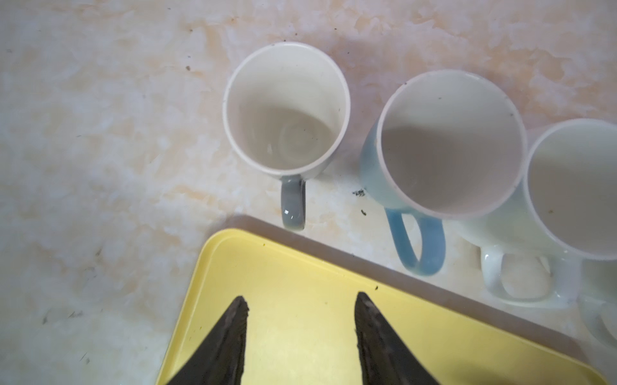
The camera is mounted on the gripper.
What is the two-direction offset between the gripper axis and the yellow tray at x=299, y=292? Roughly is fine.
You'd move 3 millimeters left and 96 millimeters down.
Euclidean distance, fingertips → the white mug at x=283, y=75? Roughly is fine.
About 141 millimeters from the white mug at x=283, y=75.
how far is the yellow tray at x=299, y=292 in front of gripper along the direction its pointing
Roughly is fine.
85 millimeters along the approach axis.
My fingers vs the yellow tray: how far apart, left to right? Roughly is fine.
Approximately 3 millimeters left.
